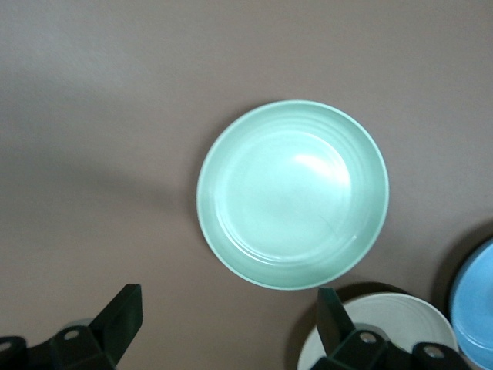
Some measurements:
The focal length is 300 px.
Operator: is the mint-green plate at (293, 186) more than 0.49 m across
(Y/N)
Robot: N
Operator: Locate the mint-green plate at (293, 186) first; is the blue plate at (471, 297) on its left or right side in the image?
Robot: right
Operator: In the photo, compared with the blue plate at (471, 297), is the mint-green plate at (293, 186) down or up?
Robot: up
